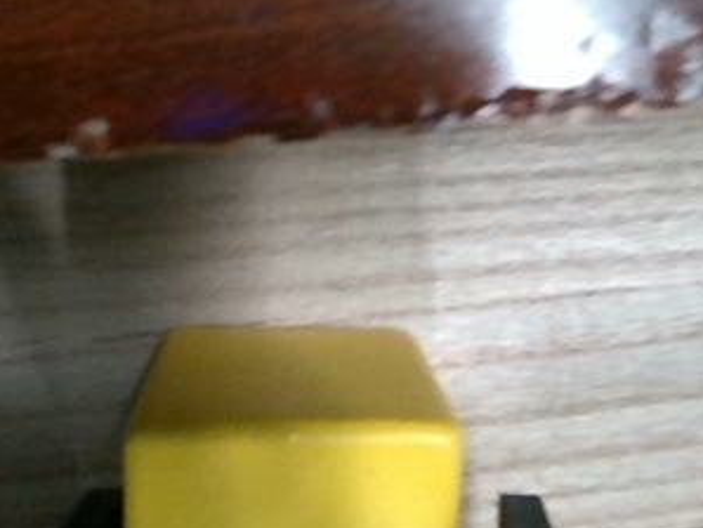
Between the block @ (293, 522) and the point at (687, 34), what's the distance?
Approximately 8.6 centimetres.
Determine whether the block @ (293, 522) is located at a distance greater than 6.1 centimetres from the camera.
Yes.
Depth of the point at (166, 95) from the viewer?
Approximately 8.4 centimetres.
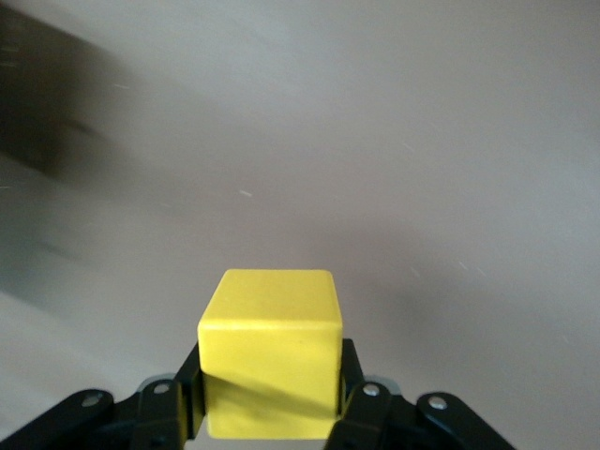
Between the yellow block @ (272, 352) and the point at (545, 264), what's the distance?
Approximately 39.7 centimetres.
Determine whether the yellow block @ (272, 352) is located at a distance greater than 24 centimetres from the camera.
No.
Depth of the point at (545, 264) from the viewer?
Approximately 40.6 centimetres.
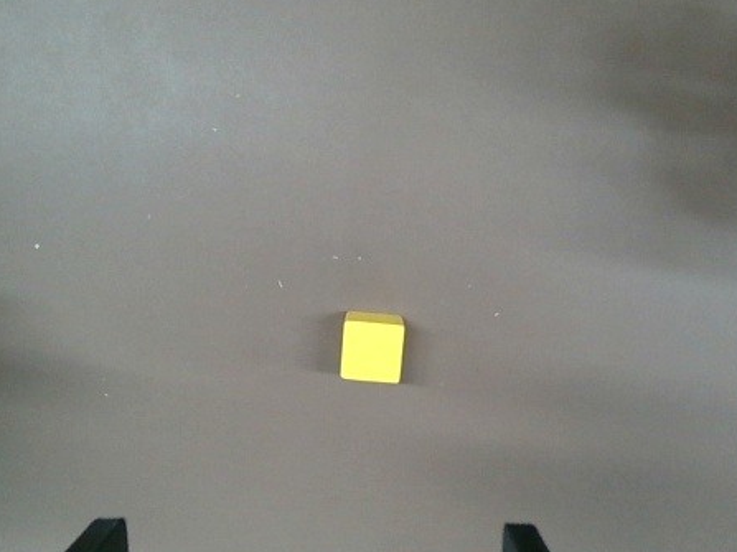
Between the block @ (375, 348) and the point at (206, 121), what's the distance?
Approximately 24.1 centimetres.
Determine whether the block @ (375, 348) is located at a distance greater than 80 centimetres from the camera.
No.
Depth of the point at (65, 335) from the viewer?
Approximately 57.6 centimetres.
